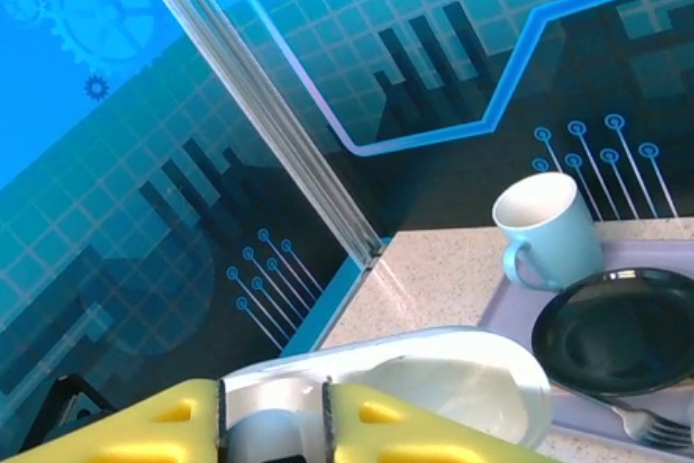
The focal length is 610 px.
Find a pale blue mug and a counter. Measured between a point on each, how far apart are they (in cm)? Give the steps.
Pale blue mug: pixel (541, 227), depth ≈ 56.7 cm
Counter: pixel (408, 294), depth ≈ 77.6 cm
Offset across the image ≈ 12.4 cm
Depth offset = 77.6 - 56.7 = 20.9 cm
Straight-line distance = √(offset across the image² + depth offset²) = √(12.4² + 20.9²) = 24.3 cm
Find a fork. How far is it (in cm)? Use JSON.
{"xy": [644, 430], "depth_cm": 46.2}
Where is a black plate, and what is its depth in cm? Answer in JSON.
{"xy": [635, 330], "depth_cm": 52.5}
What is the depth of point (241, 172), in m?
0.848
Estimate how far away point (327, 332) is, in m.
0.840
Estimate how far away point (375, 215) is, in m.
0.919
